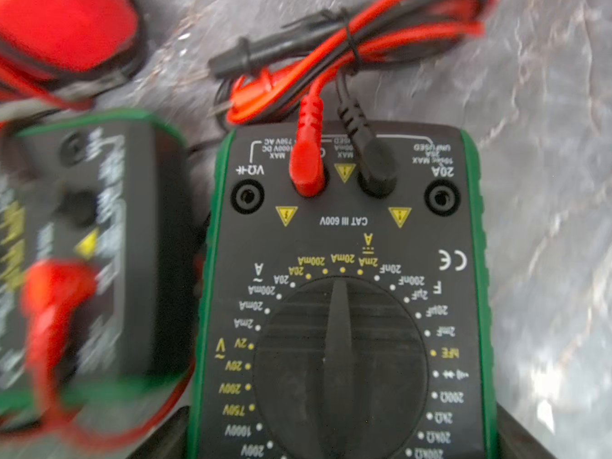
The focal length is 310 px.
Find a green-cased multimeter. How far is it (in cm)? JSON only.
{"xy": [372, 454], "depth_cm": 7.9}
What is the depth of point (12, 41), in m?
0.101
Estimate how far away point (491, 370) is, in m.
0.085
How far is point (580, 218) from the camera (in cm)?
10.2
